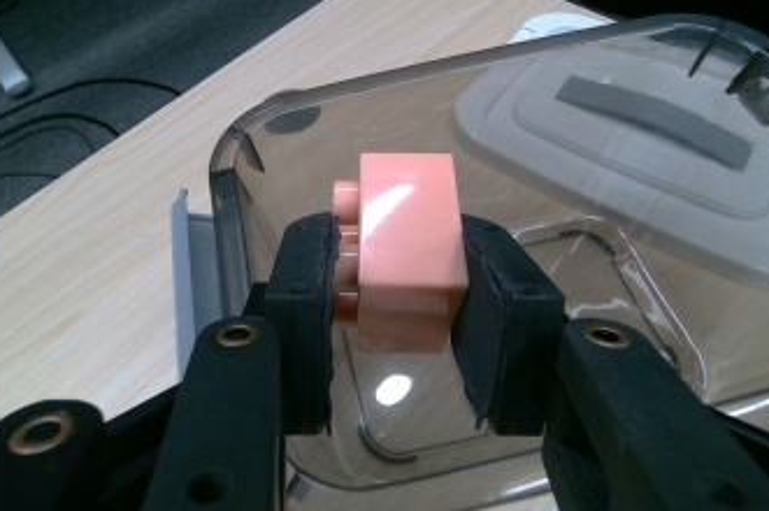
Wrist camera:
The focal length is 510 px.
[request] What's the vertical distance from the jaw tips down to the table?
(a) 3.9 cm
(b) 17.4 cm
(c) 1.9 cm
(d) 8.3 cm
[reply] b
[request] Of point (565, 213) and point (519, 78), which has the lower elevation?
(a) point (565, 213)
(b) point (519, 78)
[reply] a
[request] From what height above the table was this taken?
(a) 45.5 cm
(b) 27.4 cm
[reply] b
